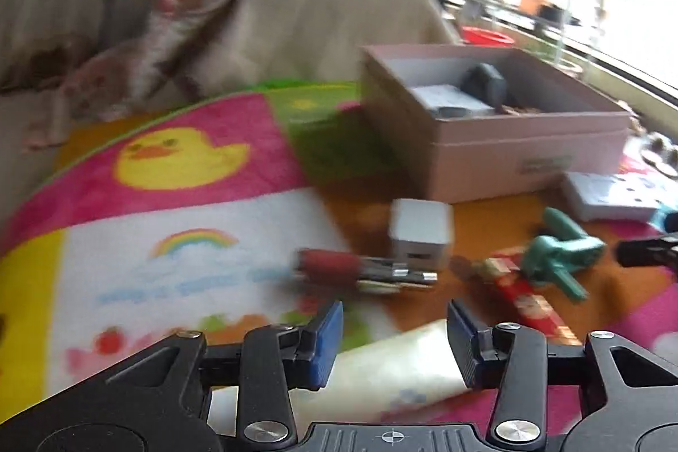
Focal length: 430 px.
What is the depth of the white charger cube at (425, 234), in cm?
25.1
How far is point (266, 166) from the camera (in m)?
0.343
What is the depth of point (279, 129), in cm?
40.1
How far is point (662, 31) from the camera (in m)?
1.936
